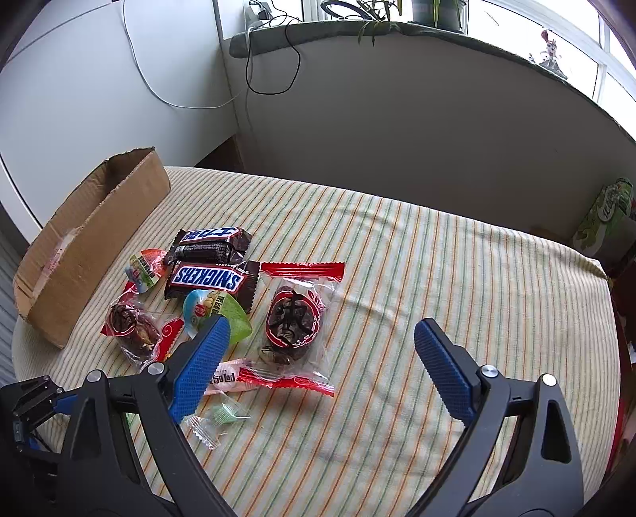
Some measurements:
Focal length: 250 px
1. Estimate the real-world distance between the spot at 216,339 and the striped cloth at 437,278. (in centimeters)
Roughly 15.7 cm.
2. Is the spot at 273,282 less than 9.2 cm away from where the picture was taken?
no
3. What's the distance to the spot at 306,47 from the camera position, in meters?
Around 0.431 m.
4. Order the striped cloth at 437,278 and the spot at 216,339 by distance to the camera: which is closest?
The spot at 216,339 is nearer.
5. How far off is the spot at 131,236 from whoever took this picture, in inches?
Approximately 9.0 in.
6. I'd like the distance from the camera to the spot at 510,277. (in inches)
It's roughly 6.4 in from the lens.
